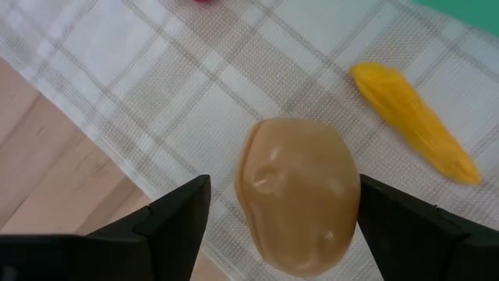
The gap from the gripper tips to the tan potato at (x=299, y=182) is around 27 millimetres.
